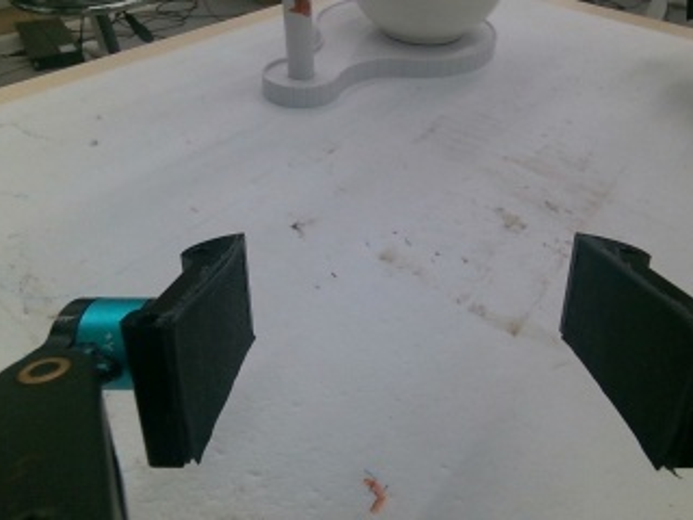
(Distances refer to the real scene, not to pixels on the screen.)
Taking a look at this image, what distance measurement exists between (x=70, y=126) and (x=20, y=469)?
318mm

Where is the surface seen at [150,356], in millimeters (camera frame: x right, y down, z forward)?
(-30, 15, 73)

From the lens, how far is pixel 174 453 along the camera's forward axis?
7.7 centimetres

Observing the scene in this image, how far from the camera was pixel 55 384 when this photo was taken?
0.06 m

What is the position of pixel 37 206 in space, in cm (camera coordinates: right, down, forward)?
(-16.3, -2.8, 25.4)

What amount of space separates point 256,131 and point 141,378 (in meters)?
0.26

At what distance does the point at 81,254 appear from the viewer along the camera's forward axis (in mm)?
229

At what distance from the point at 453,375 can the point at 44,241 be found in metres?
0.20

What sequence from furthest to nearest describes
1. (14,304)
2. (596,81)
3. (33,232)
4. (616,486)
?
(596,81)
(33,232)
(14,304)
(616,486)

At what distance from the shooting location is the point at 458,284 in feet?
0.72

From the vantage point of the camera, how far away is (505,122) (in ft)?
1.10

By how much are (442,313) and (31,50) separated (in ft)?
6.93

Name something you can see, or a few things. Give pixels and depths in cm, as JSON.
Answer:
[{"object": "tiny orange scrap", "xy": [377, 492], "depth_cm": 15.5}]

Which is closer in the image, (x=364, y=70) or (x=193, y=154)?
(x=193, y=154)

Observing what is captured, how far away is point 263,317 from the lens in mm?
205

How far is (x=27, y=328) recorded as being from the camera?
198 millimetres

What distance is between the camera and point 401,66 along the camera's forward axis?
377 mm

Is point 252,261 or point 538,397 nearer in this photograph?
point 538,397
